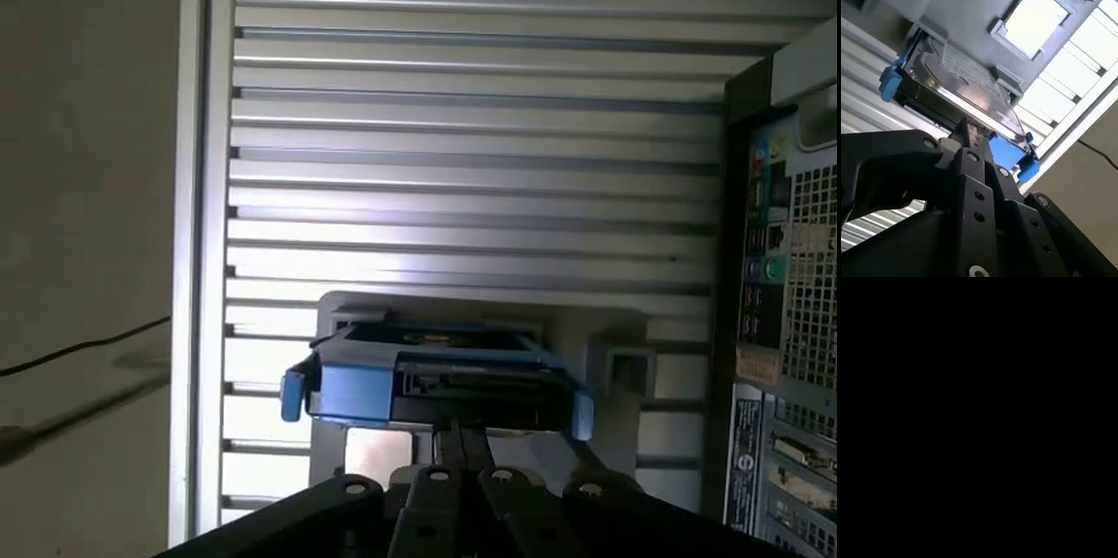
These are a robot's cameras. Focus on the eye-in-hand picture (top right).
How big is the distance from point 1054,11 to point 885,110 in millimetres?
210

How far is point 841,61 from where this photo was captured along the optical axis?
0.31 meters

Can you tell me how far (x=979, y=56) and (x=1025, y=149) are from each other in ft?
0.49

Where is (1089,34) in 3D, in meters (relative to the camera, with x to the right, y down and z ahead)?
(0.115, -0.108, 0.313)

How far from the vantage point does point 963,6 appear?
11.18 inches

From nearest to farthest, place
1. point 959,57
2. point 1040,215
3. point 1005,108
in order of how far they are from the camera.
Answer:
point 1040,215 → point 1005,108 → point 959,57

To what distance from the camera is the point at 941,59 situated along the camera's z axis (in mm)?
219

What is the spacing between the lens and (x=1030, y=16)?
282 millimetres

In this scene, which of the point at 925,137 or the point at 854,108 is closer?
the point at 925,137

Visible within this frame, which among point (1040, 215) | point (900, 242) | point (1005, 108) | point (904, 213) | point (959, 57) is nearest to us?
point (900, 242)

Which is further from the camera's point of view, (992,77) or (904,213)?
(904,213)

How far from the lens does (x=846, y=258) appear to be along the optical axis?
60mm

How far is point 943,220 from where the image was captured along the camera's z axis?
0.284 ft

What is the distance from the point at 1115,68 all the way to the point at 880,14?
0.26 meters

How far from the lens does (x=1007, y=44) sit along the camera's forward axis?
0.977ft

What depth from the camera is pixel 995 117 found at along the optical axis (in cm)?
19.2

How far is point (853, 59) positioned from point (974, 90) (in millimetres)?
173

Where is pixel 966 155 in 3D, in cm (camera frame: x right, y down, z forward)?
(-0.5, 0.7, 11.7)

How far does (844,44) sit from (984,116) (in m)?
0.20

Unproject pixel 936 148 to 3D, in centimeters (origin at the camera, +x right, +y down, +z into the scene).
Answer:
(-1.6, 0.4, 11.0)

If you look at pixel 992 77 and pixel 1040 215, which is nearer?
pixel 1040 215

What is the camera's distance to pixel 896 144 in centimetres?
9.7

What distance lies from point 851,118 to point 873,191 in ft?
0.91
